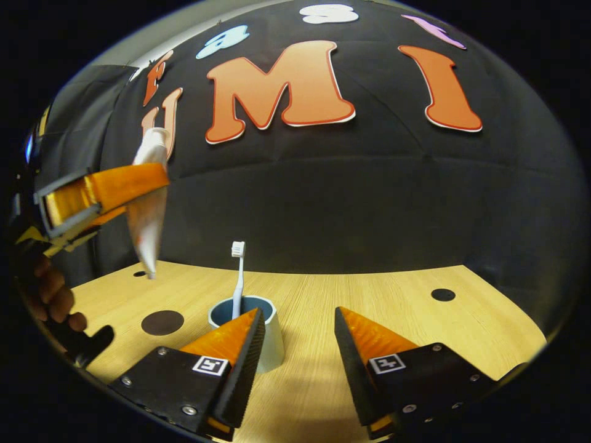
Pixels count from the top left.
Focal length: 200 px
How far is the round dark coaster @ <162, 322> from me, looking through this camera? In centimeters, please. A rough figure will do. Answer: 27 cm.
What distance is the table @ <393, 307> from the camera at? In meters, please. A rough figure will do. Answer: 0.30 m.
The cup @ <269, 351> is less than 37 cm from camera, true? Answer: Yes.
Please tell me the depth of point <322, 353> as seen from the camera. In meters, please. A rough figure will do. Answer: 0.21 m.
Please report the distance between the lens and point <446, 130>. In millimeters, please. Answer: 291 mm.
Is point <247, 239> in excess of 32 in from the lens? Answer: No.
